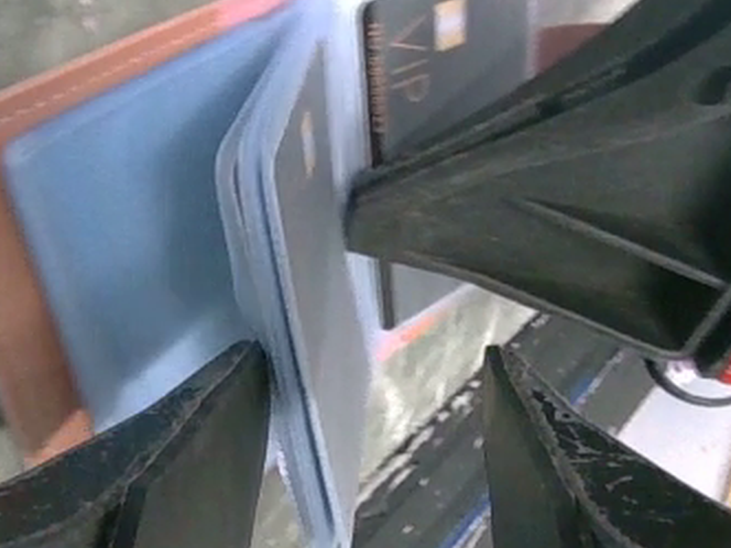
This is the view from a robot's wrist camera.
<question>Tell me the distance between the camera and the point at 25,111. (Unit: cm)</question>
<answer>12.8</answer>
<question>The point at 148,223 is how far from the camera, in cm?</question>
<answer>14.6</answer>
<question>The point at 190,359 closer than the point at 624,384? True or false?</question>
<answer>true</answer>
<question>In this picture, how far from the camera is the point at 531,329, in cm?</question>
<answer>30.4</answer>
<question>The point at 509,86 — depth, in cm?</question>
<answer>21.7</answer>
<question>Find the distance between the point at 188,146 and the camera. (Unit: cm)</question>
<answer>14.8</answer>
